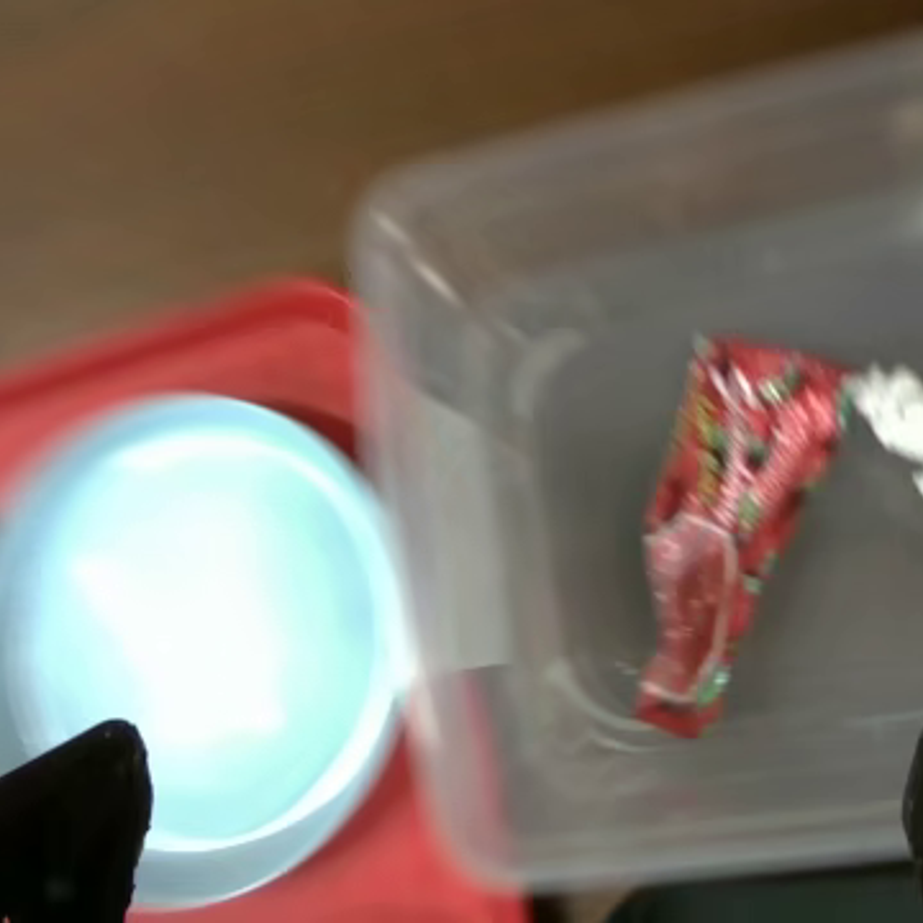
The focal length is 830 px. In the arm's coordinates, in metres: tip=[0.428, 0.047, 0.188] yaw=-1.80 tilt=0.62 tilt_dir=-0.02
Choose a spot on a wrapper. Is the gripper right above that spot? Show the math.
Wrapper: pixel (765, 411)
Where the gripper would land: (611, 660)
Offset right in the picture: about 0.051 m
Offset up in the picture: about 0.080 m
Picture right, in the arm's axes = (cos(yaw), sin(yaw)) = (cos(-1.80), sin(-1.80)) = (-0.227, -0.974)
Picture up, in the arm's axes = (-sin(yaw), cos(yaw)) = (0.974, -0.227)
Move = offset right * picture right + offset up * picture up = 0.051 * (-0.227, -0.974) + 0.080 * (0.974, -0.227) = (0.066, -0.068) m
Goal = tip + move = (0.428, 0.047) + (0.066, -0.068) = (0.494, -0.021) m
Length of the move = sqrt(0.066^2 + (-0.068)^2) = 0.095 m
Lined up (within 0.02 m)? 0.095 >= 0.02, so no
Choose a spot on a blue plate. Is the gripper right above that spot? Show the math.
Blue plate: pixel (188, 614)
Where the gripper would land: (611, 660)
Offset right in the picture: about -0.155 m
Offset up in the picture: about 0.014 m
Picture right, in the arm's axes = (cos(yaw), sin(yaw)) = (cos(-1.80), sin(-1.80)) = (-0.227, -0.974)
Picture up, in the arm's axes = (-sin(yaw), cos(yaw)) = (0.974, -0.227)
Move = offset right * picture right + offset up * picture up = -0.155 * (-0.227, -0.974) + 0.014 * (0.974, -0.227) = (0.049, 0.148) m
Goal = tip + move = (0.428, 0.047) + (0.049, 0.148) = (0.477, 0.195) m
Length of the move = sqrt(0.049^2 + 0.148^2) = 0.156 m
Lined up (within 0.02 m)? 0.156 >= 0.02, so no
